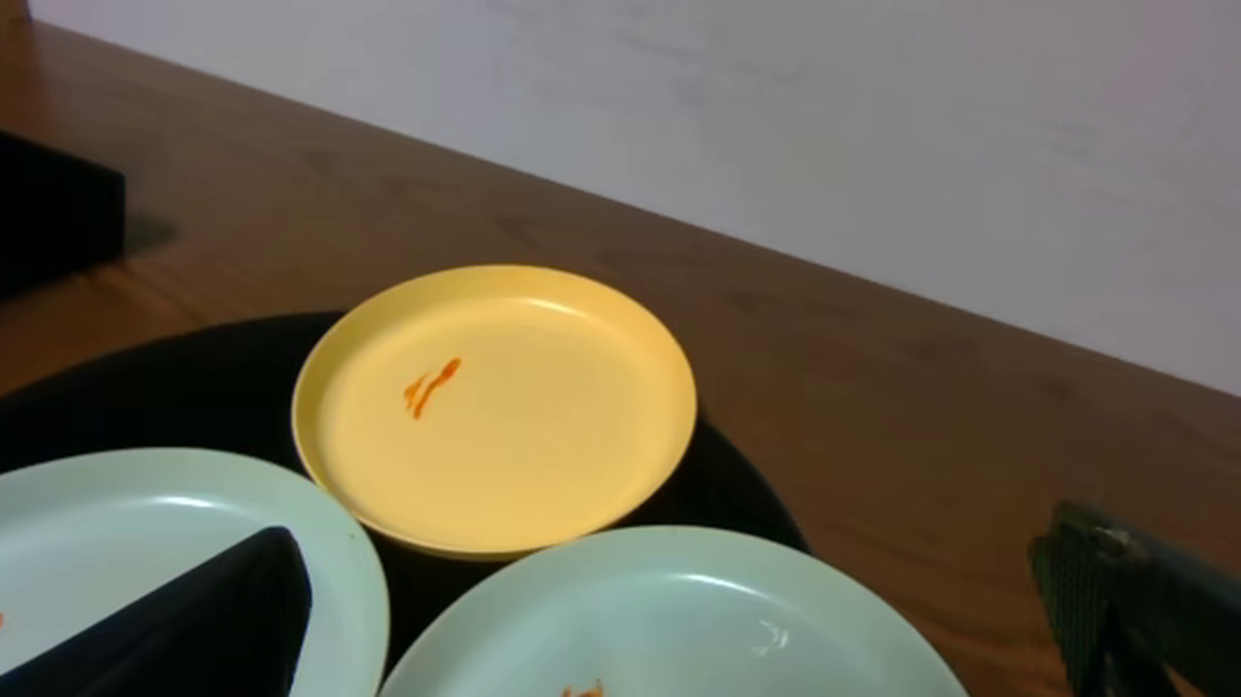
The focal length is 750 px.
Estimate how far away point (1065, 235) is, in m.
0.524
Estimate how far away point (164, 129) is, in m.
0.656
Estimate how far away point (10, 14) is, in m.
0.823
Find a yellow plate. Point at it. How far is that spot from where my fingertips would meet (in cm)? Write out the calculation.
Where the fingertips would meet: pixel (650, 577), depth ≈ 9.5 cm
Yellow plate: pixel (492, 459), depth ≈ 33.3 cm
Forward = object depth − fingertip depth = 33.3 − 9.5 = 23.8 cm
Right of the fingertips ≈ -7.1 cm
Down from the fingertips ≈ 3.5 cm
Distance = √(forward² + right² + down²) = √(23.8² + (-7.1)² + 3.5²) = 25.1 cm
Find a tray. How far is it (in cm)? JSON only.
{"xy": [191, 390], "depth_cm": 34.8}
